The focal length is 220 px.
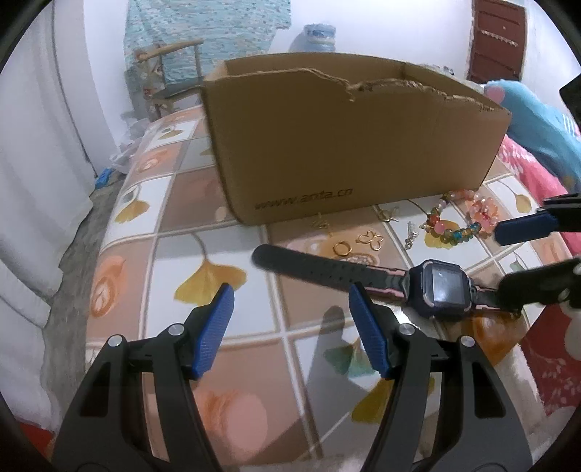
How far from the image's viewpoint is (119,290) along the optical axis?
138 millimetres

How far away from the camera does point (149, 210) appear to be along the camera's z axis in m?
0.200

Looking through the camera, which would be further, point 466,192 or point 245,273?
point 466,192

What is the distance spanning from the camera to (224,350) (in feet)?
0.378

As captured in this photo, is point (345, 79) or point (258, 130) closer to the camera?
point (258, 130)

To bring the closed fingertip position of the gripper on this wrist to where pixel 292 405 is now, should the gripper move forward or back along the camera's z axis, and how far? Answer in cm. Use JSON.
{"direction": "back", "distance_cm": 3.7}

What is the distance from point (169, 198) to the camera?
211 millimetres

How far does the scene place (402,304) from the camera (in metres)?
0.130

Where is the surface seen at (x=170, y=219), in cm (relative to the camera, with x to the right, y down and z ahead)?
(-11.6, -1.1, 19.0)

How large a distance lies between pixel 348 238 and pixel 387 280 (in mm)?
49

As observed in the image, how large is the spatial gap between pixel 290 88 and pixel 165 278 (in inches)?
6.10

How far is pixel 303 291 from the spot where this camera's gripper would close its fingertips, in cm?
1.5

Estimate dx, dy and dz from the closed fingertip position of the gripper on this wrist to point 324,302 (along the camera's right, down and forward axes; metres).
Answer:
(0.021, 0.011, 0.006)

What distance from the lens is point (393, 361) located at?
0.062 meters

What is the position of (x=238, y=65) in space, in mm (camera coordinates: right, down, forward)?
(-78, -239, 249)

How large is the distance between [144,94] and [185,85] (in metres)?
0.553

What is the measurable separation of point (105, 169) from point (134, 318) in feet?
5.332

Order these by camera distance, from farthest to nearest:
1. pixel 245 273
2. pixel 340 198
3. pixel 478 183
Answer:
pixel 478 183, pixel 340 198, pixel 245 273

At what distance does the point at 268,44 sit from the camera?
132.4 centimetres

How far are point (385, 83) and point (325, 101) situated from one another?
0.136 feet

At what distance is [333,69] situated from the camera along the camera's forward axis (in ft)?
0.958

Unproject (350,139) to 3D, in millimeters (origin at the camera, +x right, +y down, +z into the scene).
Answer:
(38, -60, 135)

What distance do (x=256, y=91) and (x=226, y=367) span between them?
0.155m

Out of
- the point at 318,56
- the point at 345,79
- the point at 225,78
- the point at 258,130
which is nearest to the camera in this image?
the point at 225,78

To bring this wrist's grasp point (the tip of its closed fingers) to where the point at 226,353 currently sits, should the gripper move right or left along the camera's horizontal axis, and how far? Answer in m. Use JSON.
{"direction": "left", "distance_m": 0.039}

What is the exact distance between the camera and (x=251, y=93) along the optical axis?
10.1 cm

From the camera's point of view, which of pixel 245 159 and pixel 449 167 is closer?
pixel 245 159
